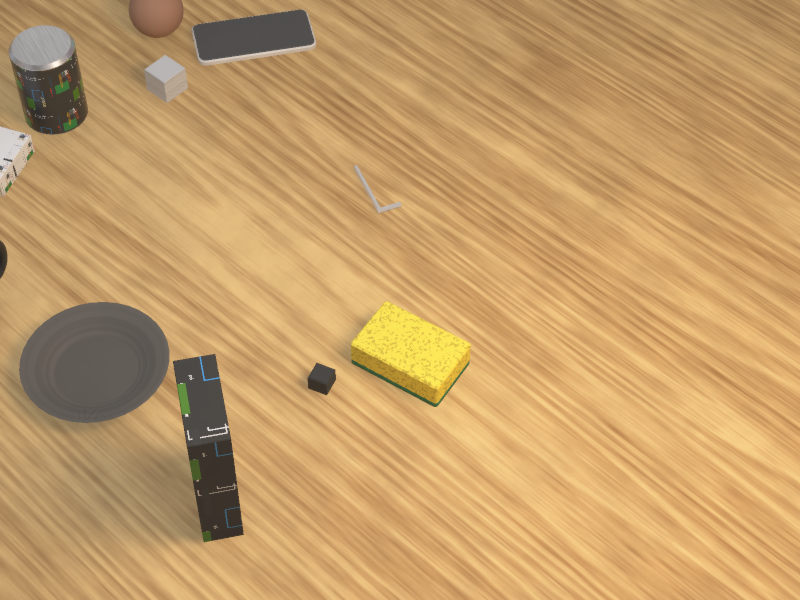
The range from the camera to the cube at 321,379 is 5 ft.
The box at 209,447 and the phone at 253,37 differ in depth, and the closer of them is the box.
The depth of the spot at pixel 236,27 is 6 ft.
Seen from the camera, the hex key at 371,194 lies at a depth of 6 ft.
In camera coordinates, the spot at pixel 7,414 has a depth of 5 ft.
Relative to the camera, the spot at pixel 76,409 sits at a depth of 5 ft.
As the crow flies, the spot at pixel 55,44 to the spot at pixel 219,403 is 2 ft.
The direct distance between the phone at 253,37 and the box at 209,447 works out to 2 ft.
